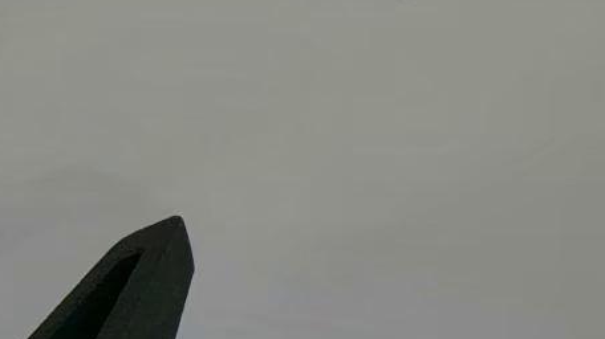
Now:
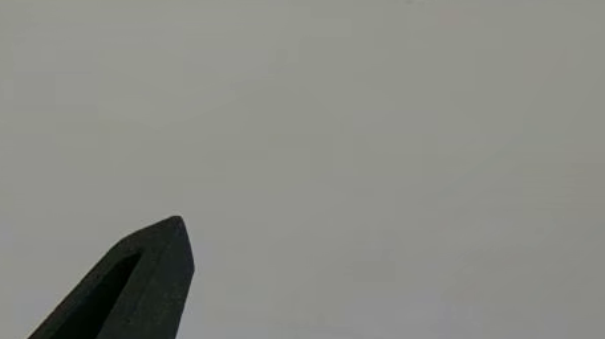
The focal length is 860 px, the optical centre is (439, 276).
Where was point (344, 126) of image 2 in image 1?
[342, 122]
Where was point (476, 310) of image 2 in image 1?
[475, 309]
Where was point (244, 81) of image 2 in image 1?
[242, 77]
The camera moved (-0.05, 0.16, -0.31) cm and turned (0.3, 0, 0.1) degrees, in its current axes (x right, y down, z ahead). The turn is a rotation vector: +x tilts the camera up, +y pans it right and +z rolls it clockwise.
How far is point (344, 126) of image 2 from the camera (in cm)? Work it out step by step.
Match in image 1: (342, 122)
Lens distortion: small
Corrected for the turn = (342, 122) rotated by (-0.3, 0, -0.1) degrees = (342, 127)
Shift in x = 342 - 344 = -2 px, too small to triangulate
Depth by eye: about 54.4 cm
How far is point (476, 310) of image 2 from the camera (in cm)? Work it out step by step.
Match in image 1: (475, 309)
Lens distortion: small
Corrected for the turn = (475, 309) rotated by (-0.3, 0, -0.1) degrees = (475, 313)
Shift in y = 313 - 310 = 3 px, too small to triangulate
Depth by eye: about 42.5 cm
